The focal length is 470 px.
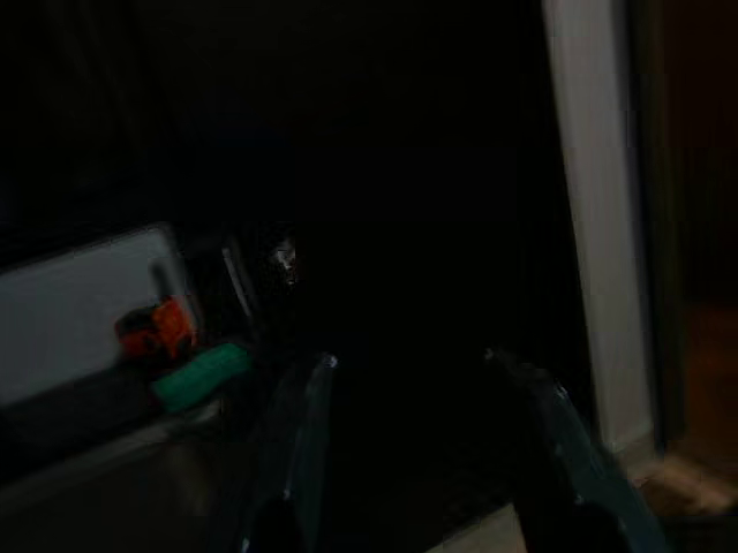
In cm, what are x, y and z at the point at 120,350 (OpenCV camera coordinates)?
(-37.2, 11.2, 69.9)

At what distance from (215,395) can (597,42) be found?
902 millimetres

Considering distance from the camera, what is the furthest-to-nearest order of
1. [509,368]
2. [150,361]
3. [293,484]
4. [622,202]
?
[622,202] > [150,361] > [509,368] > [293,484]

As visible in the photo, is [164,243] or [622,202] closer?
[164,243]

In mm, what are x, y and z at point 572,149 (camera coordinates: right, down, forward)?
(391, -246, 922)

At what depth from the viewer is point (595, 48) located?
0.884m

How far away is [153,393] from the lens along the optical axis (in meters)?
0.581

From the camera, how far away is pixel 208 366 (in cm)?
58.0

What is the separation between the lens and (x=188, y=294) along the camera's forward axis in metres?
0.737

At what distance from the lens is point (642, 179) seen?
0.968m

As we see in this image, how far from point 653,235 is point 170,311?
3.151 ft

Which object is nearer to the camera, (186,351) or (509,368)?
(509,368)

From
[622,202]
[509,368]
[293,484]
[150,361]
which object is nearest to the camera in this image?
[293,484]

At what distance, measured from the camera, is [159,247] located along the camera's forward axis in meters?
0.709

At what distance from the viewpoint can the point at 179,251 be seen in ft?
2.455

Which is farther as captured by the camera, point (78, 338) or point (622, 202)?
point (622, 202)

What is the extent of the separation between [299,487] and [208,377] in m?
0.545

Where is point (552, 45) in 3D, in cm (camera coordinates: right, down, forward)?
(33.3, -42.3, 86.9)

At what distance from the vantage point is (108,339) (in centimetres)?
69.1

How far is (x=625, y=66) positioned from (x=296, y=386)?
105.9 centimetres

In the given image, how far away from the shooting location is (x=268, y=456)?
0.247 feet

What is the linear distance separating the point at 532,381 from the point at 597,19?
1008mm
